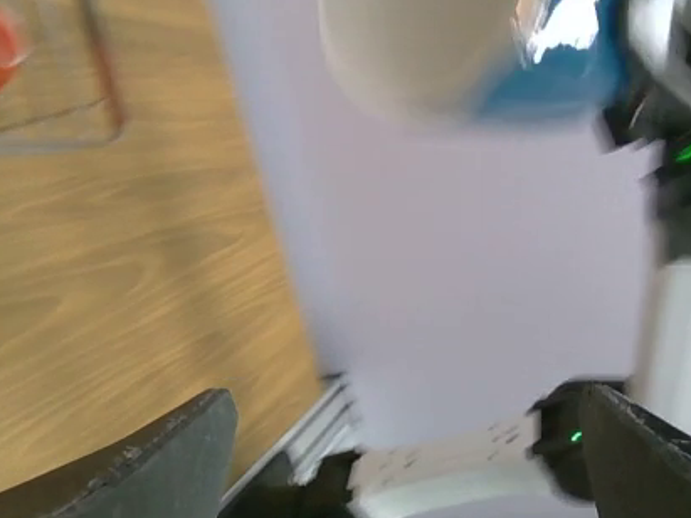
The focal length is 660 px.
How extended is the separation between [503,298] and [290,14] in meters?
0.47

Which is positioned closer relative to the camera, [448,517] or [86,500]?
[86,500]

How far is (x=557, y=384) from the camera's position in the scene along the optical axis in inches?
34.90

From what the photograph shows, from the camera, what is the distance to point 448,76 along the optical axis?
7.83 inches

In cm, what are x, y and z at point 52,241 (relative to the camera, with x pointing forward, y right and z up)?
(56.8, -23.9, 1.3)

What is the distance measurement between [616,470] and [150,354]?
22.82 inches

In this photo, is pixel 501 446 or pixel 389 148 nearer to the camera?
pixel 501 446

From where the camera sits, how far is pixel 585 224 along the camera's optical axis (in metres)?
0.83

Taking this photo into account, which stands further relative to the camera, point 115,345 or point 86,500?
point 115,345

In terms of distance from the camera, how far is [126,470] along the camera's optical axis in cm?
9.6

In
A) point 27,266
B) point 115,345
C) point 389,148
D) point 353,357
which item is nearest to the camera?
point 27,266

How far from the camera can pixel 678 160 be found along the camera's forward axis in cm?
38.7

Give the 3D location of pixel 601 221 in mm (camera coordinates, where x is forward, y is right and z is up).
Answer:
(824, 329, 49)

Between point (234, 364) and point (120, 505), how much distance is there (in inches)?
26.84

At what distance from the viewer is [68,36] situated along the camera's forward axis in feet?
2.12

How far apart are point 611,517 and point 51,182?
1.854 ft

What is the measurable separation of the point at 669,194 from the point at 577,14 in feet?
0.76

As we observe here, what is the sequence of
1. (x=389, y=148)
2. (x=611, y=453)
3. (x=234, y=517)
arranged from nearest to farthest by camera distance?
(x=611, y=453) → (x=234, y=517) → (x=389, y=148)

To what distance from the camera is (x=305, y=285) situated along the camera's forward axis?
974 mm

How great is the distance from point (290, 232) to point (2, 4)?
0.46m

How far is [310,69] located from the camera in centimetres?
91.5

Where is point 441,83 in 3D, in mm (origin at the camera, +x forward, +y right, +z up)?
(200, 29, 52)

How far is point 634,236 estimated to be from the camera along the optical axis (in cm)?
81.3
